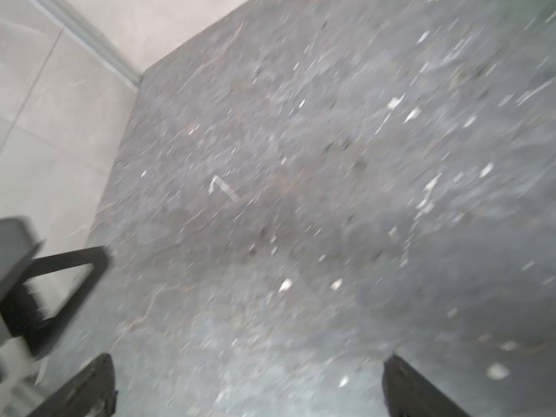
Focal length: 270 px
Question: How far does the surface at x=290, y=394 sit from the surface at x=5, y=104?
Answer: around 28.0 inches

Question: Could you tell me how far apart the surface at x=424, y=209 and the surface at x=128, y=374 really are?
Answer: around 15.2 inches

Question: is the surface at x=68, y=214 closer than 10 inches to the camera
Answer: no

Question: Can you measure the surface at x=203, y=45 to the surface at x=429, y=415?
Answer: around 25.3 inches

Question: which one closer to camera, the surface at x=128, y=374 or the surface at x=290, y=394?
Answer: the surface at x=290, y=394

